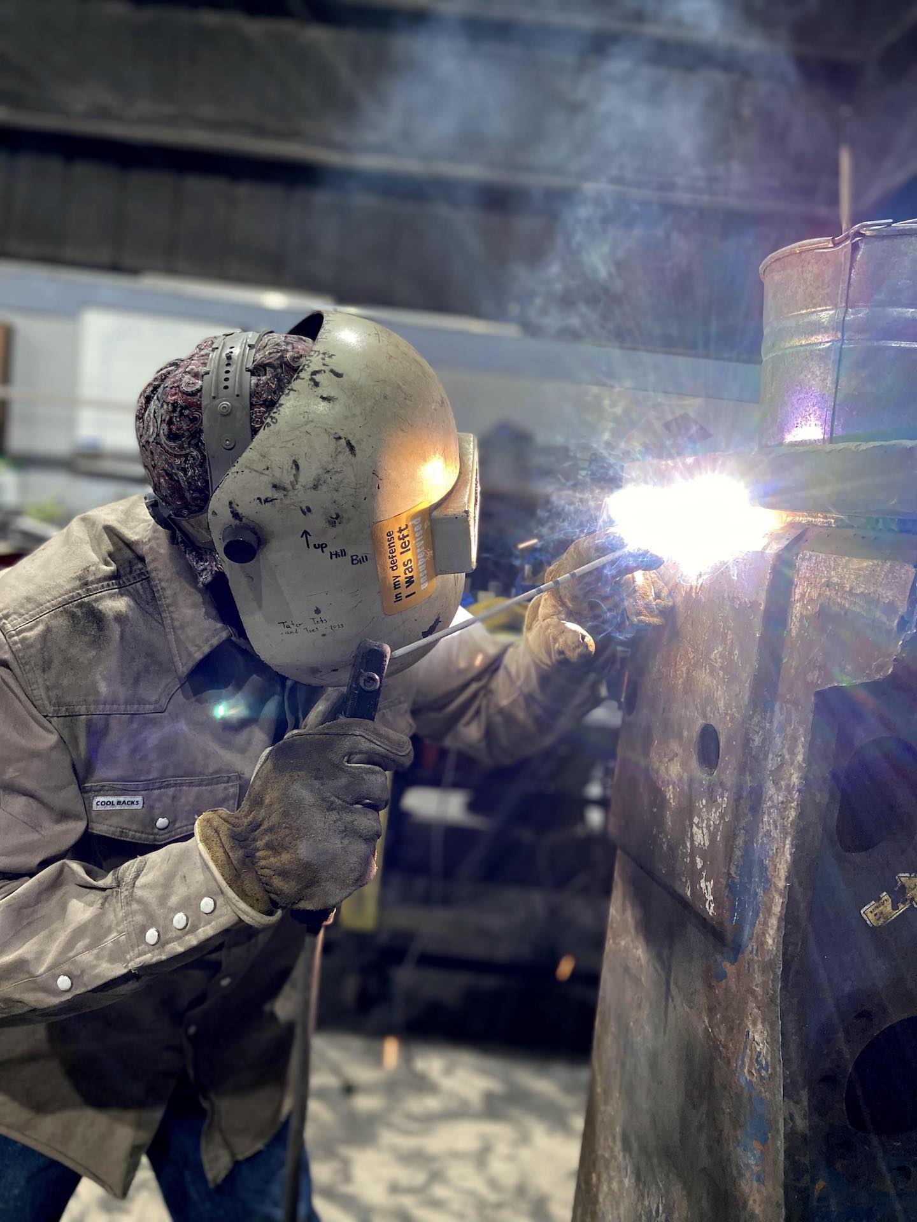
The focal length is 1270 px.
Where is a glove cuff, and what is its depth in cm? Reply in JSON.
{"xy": [232, 870], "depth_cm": 98.5}
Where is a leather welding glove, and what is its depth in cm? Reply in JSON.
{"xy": [305, 819], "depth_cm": 96.7}
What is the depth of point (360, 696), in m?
0.99
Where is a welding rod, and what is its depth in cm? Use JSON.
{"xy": [514, 601], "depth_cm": 104.9}
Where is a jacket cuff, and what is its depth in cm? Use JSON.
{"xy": [170, 904], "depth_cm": 98.3}
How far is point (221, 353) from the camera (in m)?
0.97
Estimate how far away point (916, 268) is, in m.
0.87
